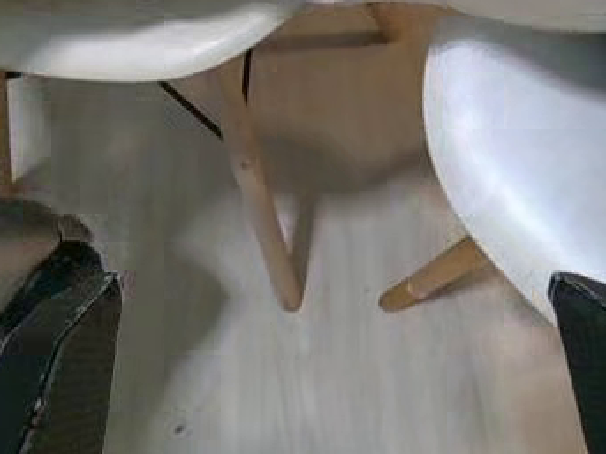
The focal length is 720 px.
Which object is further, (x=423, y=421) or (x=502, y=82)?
(x=423, y=421)

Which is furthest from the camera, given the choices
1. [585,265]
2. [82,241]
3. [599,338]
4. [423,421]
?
[423,421]

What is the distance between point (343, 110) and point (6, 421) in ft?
2.649

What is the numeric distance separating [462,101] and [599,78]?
7.2cm

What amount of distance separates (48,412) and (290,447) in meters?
0.643

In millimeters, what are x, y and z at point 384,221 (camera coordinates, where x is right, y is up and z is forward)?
(88, 7, 795)

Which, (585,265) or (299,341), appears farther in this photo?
(299,341)

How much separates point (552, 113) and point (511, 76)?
0.091ft

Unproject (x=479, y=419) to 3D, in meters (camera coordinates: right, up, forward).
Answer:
(0.167, -0.181, 0.699)

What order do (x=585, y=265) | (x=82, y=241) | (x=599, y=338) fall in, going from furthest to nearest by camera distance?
(x=82, y=241) > (x=585, y=265) > (x=599, y=338)

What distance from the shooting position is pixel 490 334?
0.735 metres

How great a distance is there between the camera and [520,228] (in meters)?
0.339

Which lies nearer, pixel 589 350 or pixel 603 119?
pixel 589 350

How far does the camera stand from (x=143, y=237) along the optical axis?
796 mm

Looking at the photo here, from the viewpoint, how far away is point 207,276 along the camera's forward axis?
0.771 m

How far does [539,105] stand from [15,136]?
0.669 m

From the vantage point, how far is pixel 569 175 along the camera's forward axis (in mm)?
345

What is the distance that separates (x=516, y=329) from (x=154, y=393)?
36.5 centimetres

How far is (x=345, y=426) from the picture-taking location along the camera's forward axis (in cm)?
69.7

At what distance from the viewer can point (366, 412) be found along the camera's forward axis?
702 millimetres

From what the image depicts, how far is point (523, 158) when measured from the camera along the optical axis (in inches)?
13.73

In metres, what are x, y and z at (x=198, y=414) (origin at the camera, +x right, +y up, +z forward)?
(-0.101, -0.181, 0.709)

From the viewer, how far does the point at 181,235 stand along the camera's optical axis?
0.793m
